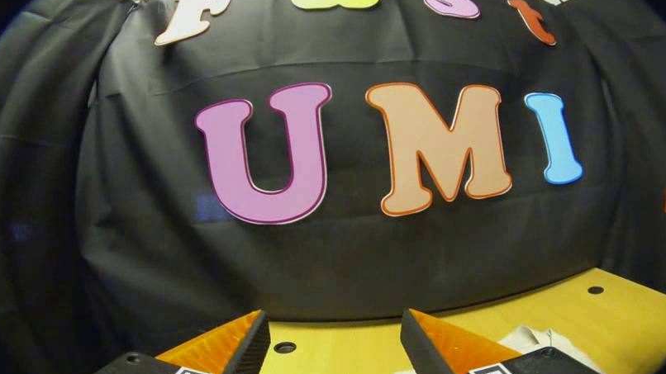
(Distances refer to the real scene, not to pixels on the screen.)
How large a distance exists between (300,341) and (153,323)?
43.8cm

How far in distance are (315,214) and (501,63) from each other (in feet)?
2.10

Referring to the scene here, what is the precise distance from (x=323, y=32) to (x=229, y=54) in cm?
23.6

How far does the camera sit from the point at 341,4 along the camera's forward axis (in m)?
0.55

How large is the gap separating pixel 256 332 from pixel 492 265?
58.2 cm

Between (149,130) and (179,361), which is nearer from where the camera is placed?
(179,361)

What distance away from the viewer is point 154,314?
1.733 ft

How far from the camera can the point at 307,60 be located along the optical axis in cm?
52.8

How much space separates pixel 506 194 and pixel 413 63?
1.271ft

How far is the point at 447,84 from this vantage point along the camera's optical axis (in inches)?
20.11

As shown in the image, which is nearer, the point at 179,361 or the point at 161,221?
the point at 179,361

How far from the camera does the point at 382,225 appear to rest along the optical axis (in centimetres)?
50.8

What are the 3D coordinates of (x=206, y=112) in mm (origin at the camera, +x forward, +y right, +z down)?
(528, -285, -194)

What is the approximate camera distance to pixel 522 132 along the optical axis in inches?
19.19

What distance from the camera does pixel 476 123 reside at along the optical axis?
0.49 m

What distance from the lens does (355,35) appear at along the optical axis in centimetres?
53.5

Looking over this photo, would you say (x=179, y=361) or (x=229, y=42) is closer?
(x=179, y=361)

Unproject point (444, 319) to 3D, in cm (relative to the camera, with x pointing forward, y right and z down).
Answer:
(52.6, 27.1, 36.1)

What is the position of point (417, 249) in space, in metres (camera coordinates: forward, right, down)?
(0.513, 0.176, 0.146)

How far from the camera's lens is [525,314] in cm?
43.2

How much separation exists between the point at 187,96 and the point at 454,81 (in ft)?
2.06
